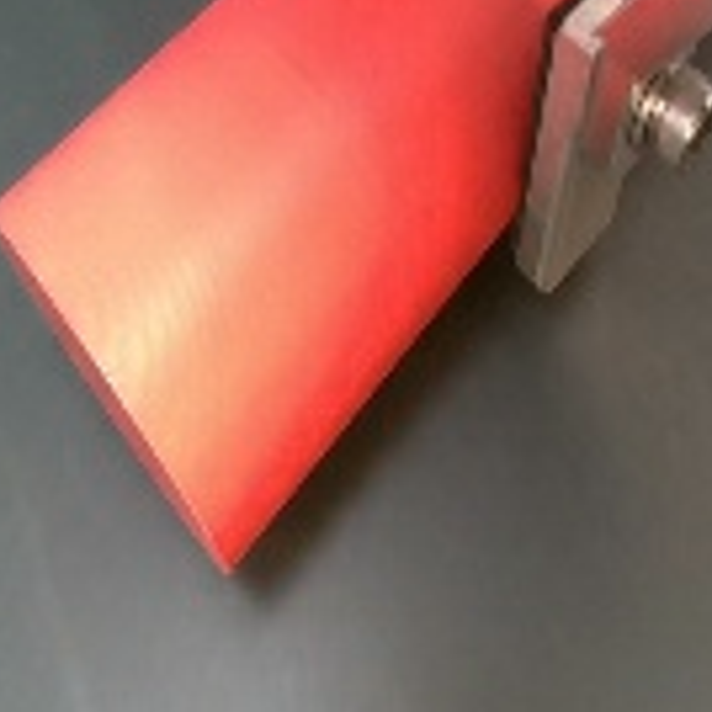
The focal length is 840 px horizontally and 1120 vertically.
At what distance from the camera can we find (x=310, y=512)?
13.2 cm

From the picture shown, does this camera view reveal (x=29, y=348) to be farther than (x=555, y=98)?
Yes

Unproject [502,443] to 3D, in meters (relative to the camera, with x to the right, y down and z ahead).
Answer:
(0.023, 0.010, 0.134)

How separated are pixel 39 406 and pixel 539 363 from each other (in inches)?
3.32

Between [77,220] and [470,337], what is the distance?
2.56 inches

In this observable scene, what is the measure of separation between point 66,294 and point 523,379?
0.236ft

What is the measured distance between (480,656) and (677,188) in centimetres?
7.4

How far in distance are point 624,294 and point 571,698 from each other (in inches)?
2.06

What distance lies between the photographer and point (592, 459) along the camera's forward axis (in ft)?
0.433

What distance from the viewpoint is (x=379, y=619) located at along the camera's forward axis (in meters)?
0.125

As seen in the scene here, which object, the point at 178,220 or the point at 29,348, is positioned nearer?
the point at 178,220

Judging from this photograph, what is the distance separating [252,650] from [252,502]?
18 mm

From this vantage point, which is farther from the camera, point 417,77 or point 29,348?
point 29,348

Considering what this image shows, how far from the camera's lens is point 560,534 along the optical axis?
0.128m

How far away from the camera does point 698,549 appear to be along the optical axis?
0.126 m

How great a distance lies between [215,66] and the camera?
122 mm

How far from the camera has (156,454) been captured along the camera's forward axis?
10.9 centimetres

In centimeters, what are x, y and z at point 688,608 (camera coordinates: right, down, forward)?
(4.9, 2.8, 12.3)

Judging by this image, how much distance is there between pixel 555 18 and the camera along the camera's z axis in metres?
0.112

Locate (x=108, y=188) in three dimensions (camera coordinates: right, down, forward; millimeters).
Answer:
(-34, -17, 114)

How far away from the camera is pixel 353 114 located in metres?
0.119
